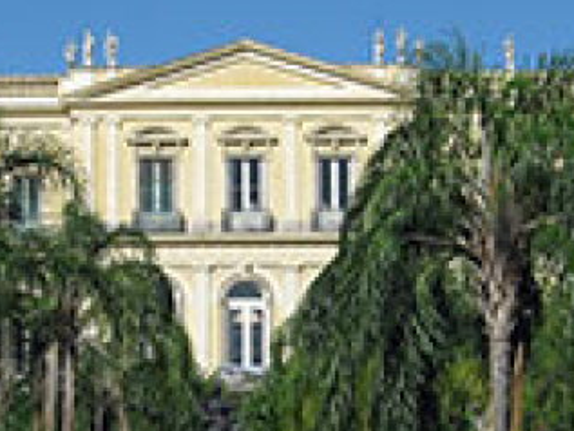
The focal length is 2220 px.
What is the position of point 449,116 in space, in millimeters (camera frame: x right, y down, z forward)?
(2036, -1232, 27836)

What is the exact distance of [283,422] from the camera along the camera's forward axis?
49066 mm

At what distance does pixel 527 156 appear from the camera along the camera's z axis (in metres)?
27.1

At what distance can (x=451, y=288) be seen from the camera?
2907 cm

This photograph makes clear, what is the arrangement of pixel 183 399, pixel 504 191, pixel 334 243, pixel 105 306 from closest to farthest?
pixel 504 191, pixel 105 306, pixel 183 399, pixel 334 243

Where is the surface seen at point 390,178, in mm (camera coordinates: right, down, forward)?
(1285, -462, 27713)

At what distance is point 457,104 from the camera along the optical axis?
1093 inches

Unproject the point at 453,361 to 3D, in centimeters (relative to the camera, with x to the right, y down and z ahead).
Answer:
(217, 190, 2900)

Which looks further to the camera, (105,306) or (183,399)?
(183,399)

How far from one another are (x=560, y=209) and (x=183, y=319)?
4417 centimetres

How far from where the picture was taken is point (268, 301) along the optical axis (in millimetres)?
71954

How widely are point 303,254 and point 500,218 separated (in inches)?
1746

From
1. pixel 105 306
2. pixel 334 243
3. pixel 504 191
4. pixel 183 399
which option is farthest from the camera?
pixel 334 243

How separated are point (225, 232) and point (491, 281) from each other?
44192 millimetres

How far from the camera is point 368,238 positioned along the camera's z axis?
2789 centimetres

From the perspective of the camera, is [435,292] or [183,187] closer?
[435,292]

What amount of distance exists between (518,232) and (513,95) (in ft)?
5.64

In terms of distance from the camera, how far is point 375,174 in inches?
1121

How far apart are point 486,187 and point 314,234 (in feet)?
146

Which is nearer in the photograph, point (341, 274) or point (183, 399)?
point (341, 274)

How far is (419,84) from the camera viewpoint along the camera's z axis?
91.3ft

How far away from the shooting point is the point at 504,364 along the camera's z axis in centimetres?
2779

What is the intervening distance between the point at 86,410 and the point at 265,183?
26.8 meters
